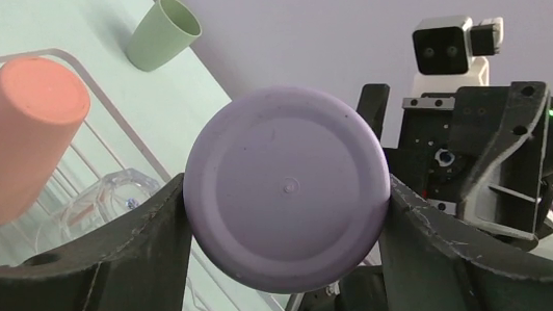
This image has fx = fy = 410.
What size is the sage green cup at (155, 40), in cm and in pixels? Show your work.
Physical span ~ 12.0 cm
Opposite edges: (133, 63), (187, 9)
Apparent span = sqrt((187 - 133)**2 + (63 - 9)**2) = 76 px
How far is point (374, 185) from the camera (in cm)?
11.9
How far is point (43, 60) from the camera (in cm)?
29.6
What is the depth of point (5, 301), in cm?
4.8
